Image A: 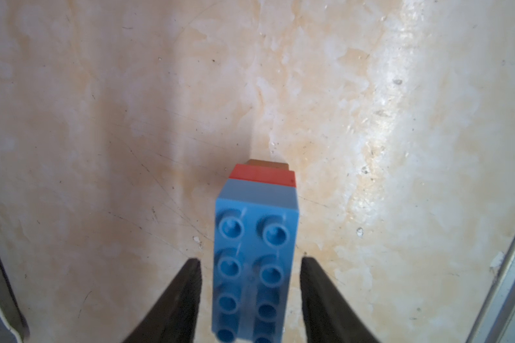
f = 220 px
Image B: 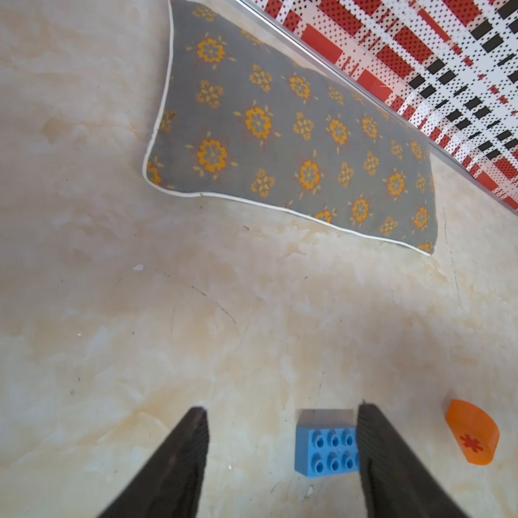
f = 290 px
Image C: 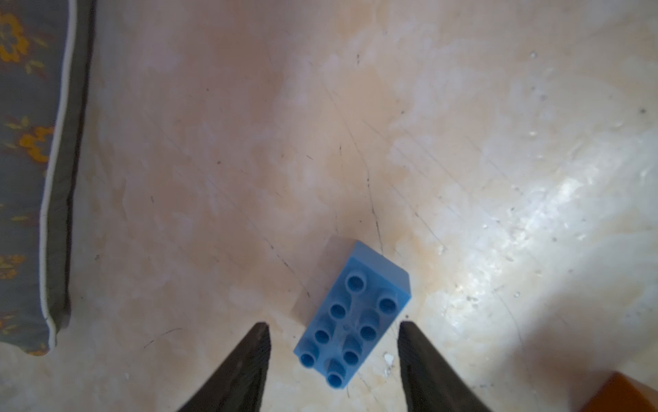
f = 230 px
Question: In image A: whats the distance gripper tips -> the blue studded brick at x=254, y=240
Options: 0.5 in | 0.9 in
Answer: 0.9 in

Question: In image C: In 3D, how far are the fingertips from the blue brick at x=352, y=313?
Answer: 0.7 in

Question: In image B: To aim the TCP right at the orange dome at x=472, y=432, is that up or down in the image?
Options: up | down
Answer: down

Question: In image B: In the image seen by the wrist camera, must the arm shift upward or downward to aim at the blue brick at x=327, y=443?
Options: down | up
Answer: down

